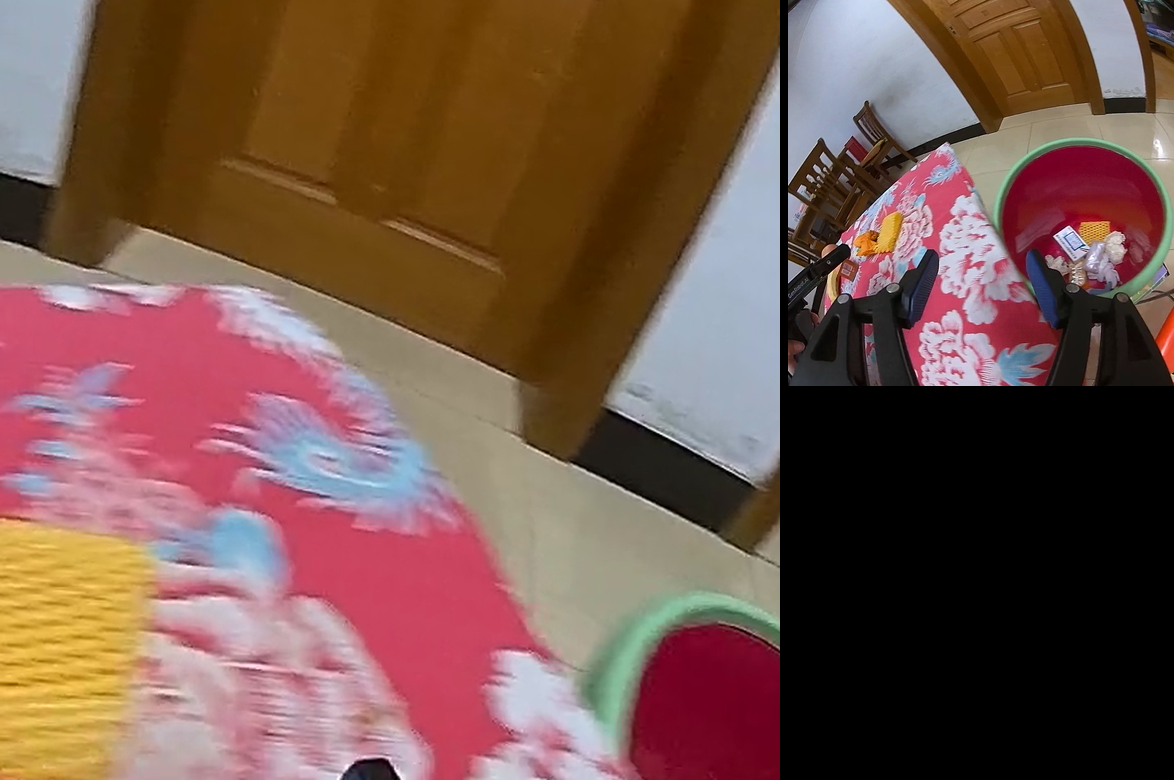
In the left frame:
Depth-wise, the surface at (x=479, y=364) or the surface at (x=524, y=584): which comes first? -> the surface at (x=524, y=584)
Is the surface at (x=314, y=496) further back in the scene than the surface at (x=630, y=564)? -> no
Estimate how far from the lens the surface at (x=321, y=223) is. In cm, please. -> 161 cm
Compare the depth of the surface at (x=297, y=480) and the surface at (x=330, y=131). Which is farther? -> the surface at (x=330, y=131)
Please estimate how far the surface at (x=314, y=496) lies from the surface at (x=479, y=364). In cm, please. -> 140 cm
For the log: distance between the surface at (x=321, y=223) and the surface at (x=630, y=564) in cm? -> 80 cm
